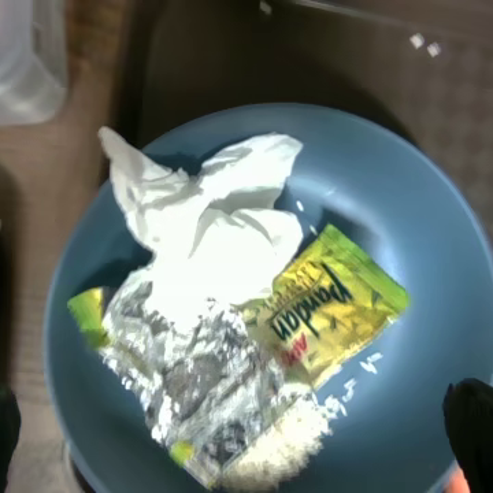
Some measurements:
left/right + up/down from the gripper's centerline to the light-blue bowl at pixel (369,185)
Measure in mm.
Move 66 mm right and 4 mm up.
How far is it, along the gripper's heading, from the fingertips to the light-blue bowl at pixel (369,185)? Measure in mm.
136 mm or so.
